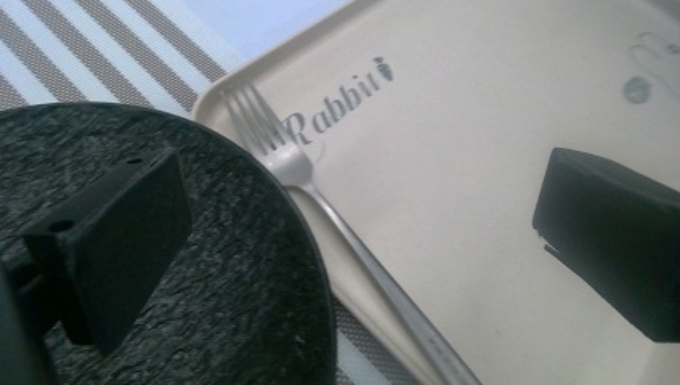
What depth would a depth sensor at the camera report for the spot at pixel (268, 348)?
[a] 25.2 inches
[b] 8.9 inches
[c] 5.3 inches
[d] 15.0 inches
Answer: c
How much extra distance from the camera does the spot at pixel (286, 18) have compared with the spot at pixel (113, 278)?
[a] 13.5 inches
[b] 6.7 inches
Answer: b
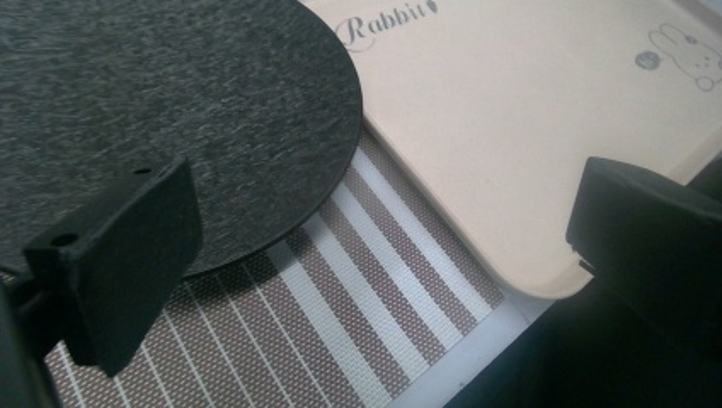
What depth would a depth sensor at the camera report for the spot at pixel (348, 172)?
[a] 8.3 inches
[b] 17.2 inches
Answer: a
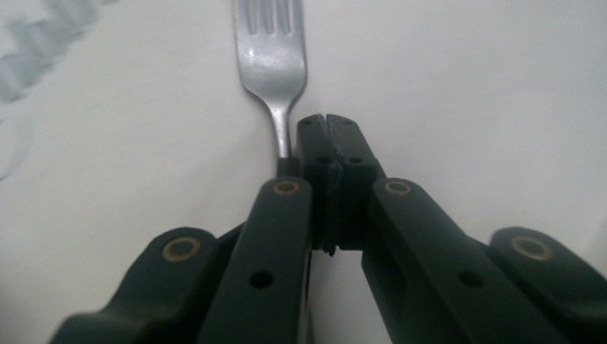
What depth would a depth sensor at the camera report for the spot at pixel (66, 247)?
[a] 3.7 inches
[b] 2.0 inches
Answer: a
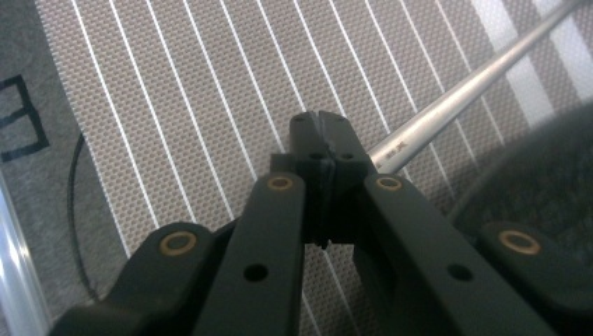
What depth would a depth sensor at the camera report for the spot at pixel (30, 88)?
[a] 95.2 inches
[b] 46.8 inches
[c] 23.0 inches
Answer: c
